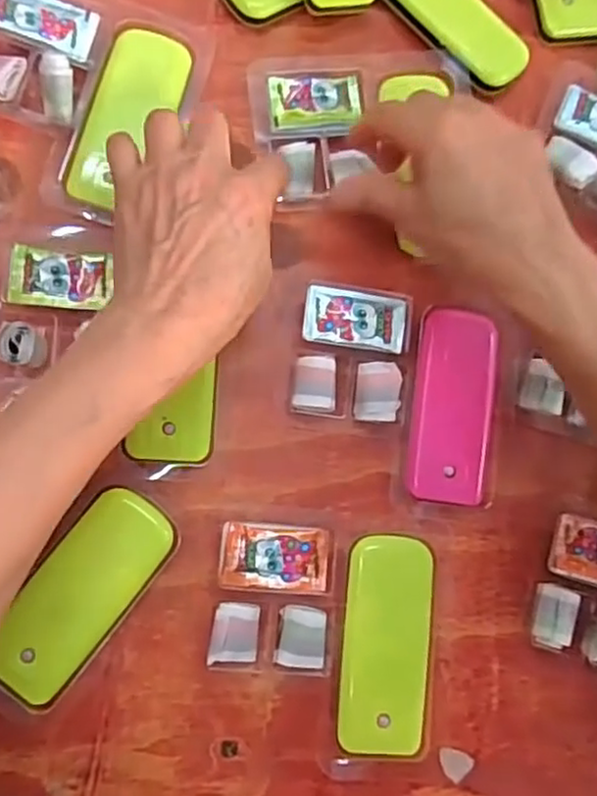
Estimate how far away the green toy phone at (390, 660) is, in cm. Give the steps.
Edge pixels: (392, 534), (376, 758)
Physical span across the view ≈ 11.4 cm
Span in the image = √((392 - 376)² + (758 - 534)²) = 225 px
Focal length ≈ 670 px
Depth = focal length × physical span / span in the image = 670 × 11.4 / 225 = 33.9 cm
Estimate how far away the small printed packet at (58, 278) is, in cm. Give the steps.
Edge pixels: (7, 273), (112, 284)
Physical span across the view ≈ 5.4 cm
Span in the image = √((112 - 7)² + (284 - 273)²) = 106 px
Depth = focal length × physical span / span in the image = 670 × 5.4 / 106 = 34.1 cm
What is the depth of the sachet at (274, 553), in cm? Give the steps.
Edge pixels: (219, 555), (329, 562)
Physical span across the view ≈ 5.6 cm
Span in the image = √((329 - 219)² + (562 - 555)²) = 110 px
Depth = focal length × physical span / span in the image = 670 × 5.6 / 110 = 34.1 cm
